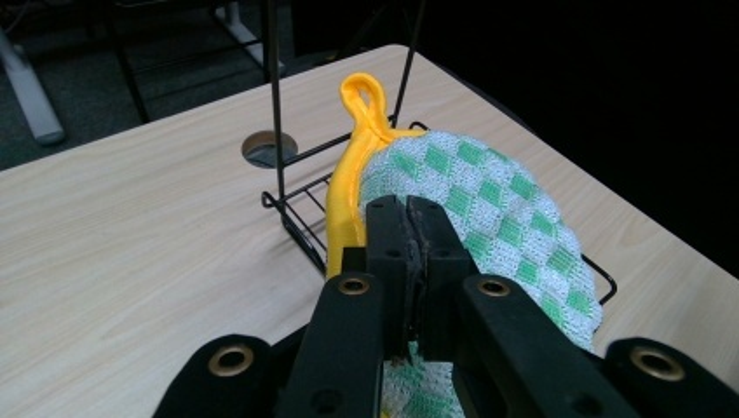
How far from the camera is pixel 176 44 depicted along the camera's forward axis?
149.6cm

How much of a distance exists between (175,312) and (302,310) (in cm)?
8.1

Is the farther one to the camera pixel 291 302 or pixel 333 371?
pixel 291 302

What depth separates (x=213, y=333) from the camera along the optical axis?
0.24 metres

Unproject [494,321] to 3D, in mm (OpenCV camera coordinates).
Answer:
(21, 19, 63)

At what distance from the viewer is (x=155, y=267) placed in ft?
0.85

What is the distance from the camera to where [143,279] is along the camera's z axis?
9.96 inches

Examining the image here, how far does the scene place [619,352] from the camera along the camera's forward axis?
0.193ft

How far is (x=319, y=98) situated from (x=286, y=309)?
23.5cm

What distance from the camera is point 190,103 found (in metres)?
1.30

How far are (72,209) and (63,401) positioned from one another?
13.8 centimetres

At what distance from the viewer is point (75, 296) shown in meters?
0.24

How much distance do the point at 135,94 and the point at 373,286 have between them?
4.174 feet

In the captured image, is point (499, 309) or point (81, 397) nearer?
point (499, 309)

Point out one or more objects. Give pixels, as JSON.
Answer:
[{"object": "checked cloth", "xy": [497, 197]}]

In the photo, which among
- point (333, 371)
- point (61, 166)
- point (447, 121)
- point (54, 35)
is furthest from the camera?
point (54, 35)

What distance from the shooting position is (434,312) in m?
0.08

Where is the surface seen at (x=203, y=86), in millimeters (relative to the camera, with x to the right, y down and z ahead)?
(-605, -448, 1368)
